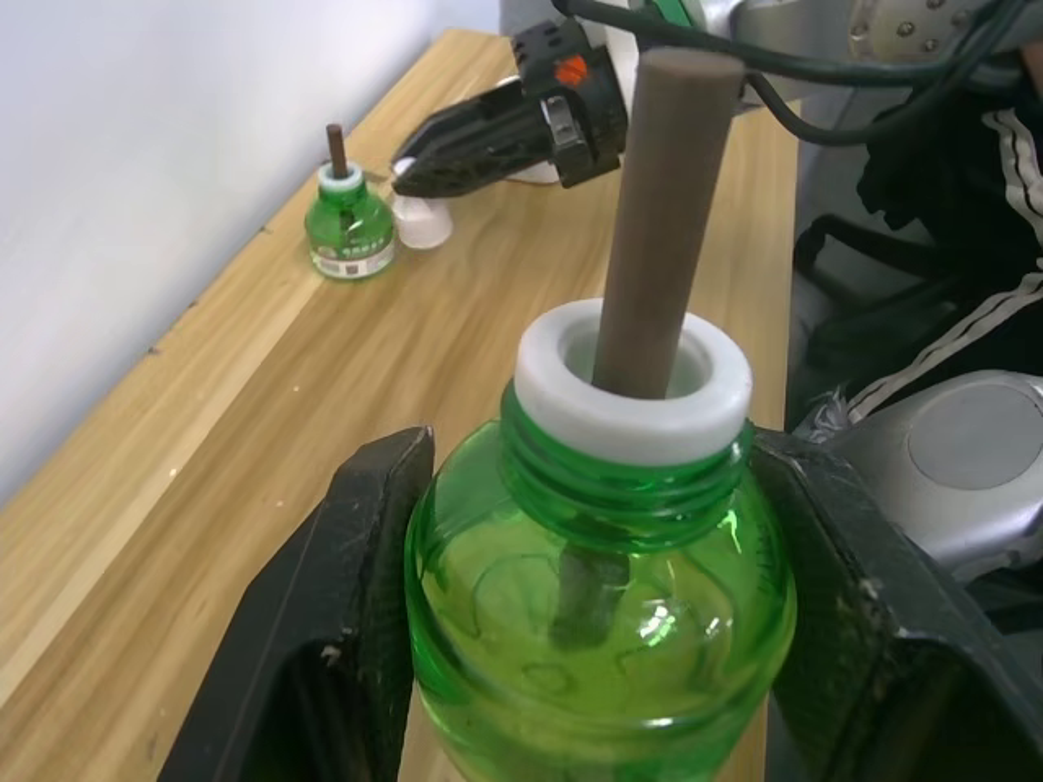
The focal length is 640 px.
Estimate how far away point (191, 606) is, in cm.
22.1
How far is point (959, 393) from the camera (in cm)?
33.7
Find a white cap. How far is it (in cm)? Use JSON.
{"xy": [686, 427], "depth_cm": 5.8}
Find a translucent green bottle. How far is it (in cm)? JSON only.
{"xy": [349, 224], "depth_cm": 31.9}
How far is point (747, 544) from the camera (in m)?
0.070
